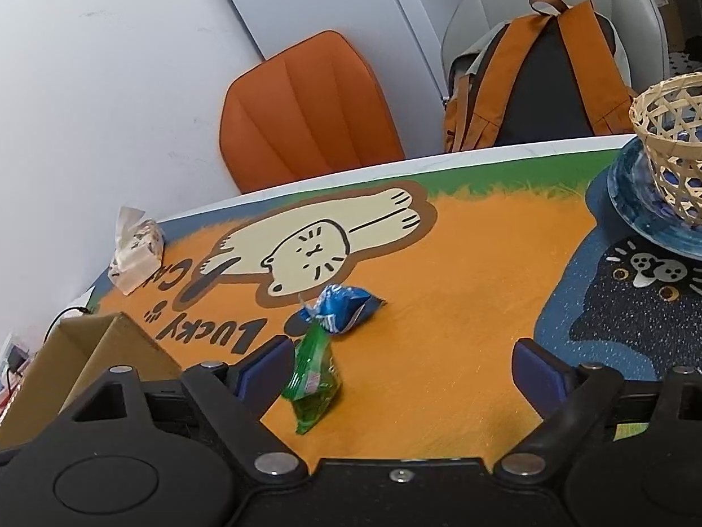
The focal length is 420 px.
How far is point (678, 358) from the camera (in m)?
0.175
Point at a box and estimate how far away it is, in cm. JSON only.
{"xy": [80, 348], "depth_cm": 31.5}
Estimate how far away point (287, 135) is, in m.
1.083
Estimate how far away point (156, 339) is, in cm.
41.5
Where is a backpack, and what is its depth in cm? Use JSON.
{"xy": [541, 79], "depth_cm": 59.5}
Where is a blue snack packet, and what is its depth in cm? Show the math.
Pixel: (340, 308)
Endpoints: (324, 288), (355, 325)
Size in the image = √((355 − 324)² + (325 − 288)²) = 48 px
True size ≈ 3.4 cm
Distance from the camera = focal length × true size ÷ size in the image = 420 × 3.4 ÷ 48 = 29.8 cm
